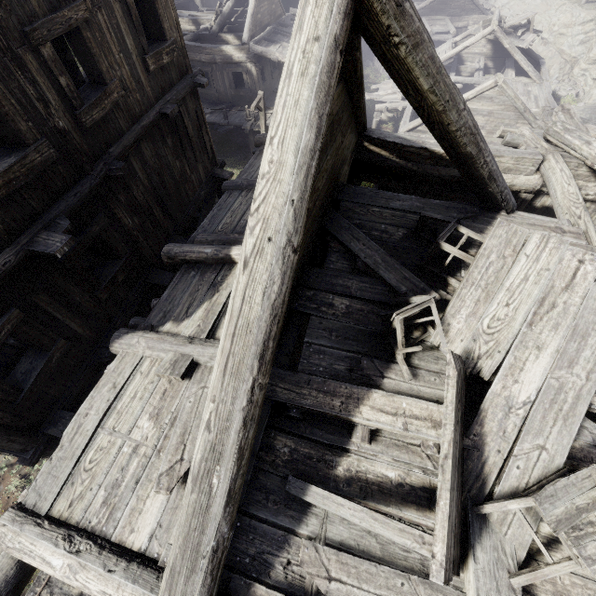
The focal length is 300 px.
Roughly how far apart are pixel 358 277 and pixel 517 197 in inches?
228

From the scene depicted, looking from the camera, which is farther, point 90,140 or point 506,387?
point 90,140

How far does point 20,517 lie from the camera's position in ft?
10.3

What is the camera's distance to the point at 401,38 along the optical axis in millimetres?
2689

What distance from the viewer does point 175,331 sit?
4.36m

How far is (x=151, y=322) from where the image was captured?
464 centimetres

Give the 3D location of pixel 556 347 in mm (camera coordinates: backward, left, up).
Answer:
(-3051, -2646, -510)

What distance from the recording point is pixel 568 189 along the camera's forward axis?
570cm

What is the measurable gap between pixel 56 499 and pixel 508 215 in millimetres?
7441

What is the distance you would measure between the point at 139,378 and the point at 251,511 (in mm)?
2250

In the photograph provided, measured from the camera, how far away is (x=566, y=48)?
29391 mm

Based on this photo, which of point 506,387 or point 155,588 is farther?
point 506,387

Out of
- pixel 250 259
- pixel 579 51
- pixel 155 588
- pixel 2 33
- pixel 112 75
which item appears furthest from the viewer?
pixel 579 51

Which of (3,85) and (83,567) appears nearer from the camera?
(83,567)

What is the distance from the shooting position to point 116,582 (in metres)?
2.60

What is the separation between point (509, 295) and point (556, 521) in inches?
82.1

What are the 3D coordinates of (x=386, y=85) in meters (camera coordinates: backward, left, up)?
(-23.86, -7.05, 17.04)

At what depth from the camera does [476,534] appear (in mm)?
2707

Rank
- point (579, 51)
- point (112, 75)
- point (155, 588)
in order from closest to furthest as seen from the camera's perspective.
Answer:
point (155, 588)
point (112, 75)
point (579, 51)

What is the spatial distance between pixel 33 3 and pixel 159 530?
23.9 feet

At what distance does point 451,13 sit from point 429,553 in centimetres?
4101

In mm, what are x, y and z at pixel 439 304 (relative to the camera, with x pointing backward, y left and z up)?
(-3900, -1847, -79)

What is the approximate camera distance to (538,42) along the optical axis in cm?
3122
